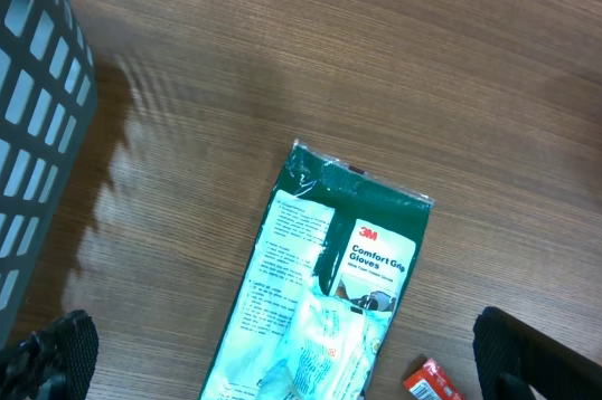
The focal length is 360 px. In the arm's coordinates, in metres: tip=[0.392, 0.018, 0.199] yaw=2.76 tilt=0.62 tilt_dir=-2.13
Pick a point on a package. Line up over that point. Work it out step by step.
Package: pixel (341, 234)
Where the gripper would land: (254, 280)
Gap right in the picture ≈ 0.072 m
Gap up in the picture ≈ 0.039 m
Picture right, in the arm's axes = (cos(yaw), sin(yaw)) = (cos(2.76), sin(2.76)) = (-0.928, 0.372)
Picture up, in the arm's axes = (-sin(yaw), cos(yaw)) = (-0.372, -0.928)
Move = gap right × picture right + gap up × picture up = 0.072 × (-0.928, 0.372) + 0.039 × (-0.372, -0.928) = (-0.081, -0.009) m
New position = tip + move = (0.392, 0.018) + (-0.081, -0.009) = (0.311, 0.009) m
Length of the move = √((-0.081)² + (-0.009)²) = 0.081 m
Lined up before the move (within 0.02 m)? 0.081 ≥ 0.02, so no
